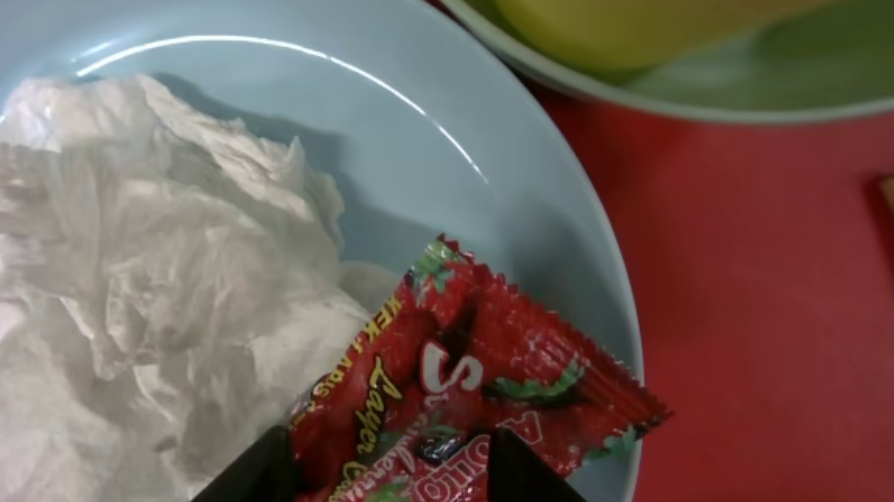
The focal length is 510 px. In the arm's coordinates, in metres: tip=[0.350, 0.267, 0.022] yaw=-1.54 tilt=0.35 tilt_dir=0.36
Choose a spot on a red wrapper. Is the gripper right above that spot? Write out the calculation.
Red wrapper: pixel (465, 362)
Spot straight below the gripper: (388, 450)
Gap right in the image ≈ 0.014 m
Gap up in the image ≈ 0.022 m
Image right, in the arm's axes = (cos(yaw), sin(yaw)) = (cos(-1.54), sin(-1.54)) = (0.031, -1.000)
Image up, in the arm's axes = (-sin(yaw), cos(yaw)) = (1.000, 0.031)
Move = gap right × image right + gap up × image up = 0.014 × (0.031, -1.000) + 0.022 × (1.000, 0.031) = (0.022, -0.013) m
Target = tip + move = (0.350, 0.267) + (0.022, -0.013) = (0.372, 0.254) m
Length of the move = √(0.022² + (-0.013)²) = 0.026 m
Lined up (within 0.02 m)? 0.026 ≥ 0.02, so no
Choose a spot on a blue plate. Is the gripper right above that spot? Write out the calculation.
Blue plate: pixel (340, 64)
Spot straight below the gripper: (388, 450)
Gap right in the image ≈ -0.013 m
Gap up in the image ≈ 0.076 m
Image right, in the arm's axes = (cos(yaw), sin(yaw)) = (cos(-1.54), sin(-1.54)) = (0.031, -1.000)
Image up, in the arm's axes = (-sin(yaw), cos(yaw)) = (1.000, 0.031)
Move = gap right × image right + gap up × image up = -0.013 × (0.031, -1.000) + 0.076 × (1.000, 0.031) = (0.076, 0.015) m
Target = tip + move = (0.350, 0.267) + (0.076, 0.015) = (0.426, 0.282) m
Length of the move = √(0.076² + 0.015²) = 0.077 m
Lined up (within 0.02 m)? 0.077 ≥ 0.02, so no
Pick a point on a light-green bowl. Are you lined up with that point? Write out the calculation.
Light-green bowl: pixel (805, 72)
Spot straight below the gripper: (388, 450)
Gap right in the image ≈ 0.078 m
Gap up in the image ≈ 0.072 m
Image right, in the arm's axes = (cos(yaw), sin(yaw)) = (cos(-1.54), sin(-1.54)) = (0.031, -1.000)
Image up, in the arm's axes = (-sin(yaw), cos(yaw)) = (1.000, 0.031)
Move = gap right × image right + gap up × image up = 0.078 × (0.031, -1.000) + 0.072 × (1.000, 0.031) = (0.074, -0.076) m
Target = tip + move = (0.350, 0.267) + (0.074, -0.076) = (0.424, 0.191) m
Length of the move = √(0.074² + (-0.076)²) = 0.106 m
Lined up (within 0.02 m)? 0.106 ≥ 0.02, so no
